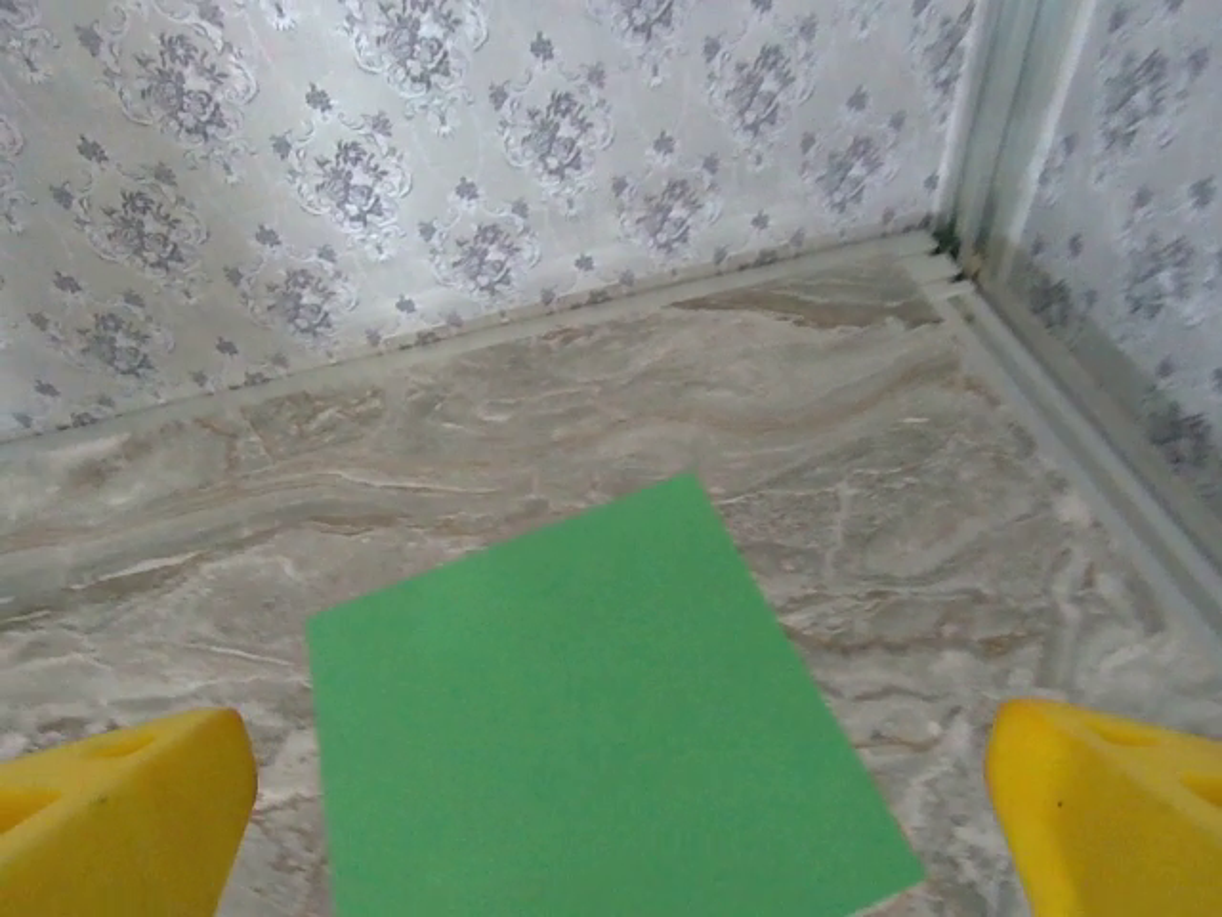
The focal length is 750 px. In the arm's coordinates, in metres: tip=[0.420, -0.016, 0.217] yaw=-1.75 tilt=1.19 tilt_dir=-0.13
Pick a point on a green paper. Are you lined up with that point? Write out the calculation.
Green paper: pixel (575, 721)
Going straight down, the gripper lands: below the picture
Gap right in the picture ≈ -0.046 m
Gap up in the picture ≈ 0.089 m
Picture right, in the arm's axes = (cos(yaw), sin(yaw)) = (cos(-1.75), sin(-1.75)) = (-0.178, -0.984)
Picture up, in the arm's axes = (-sin(yaw), cos(yaw)) = (0.984, -0.178)
Move = gap right × picture right + gap up × picture up = -0.046 × (-0.178, -0.984) + 0.089 × (0.984, -0.178) = (0.096, 0.029) m
Target = tip + move = (0.420, -0.016) + (0.096, 0.029) = (0.516, 0.013) m
Distance to move = √(0.096² + 0.029²) = 0.100 m
Lined up (within 0.02 m)? 0.100 ≥ 0.02, so no
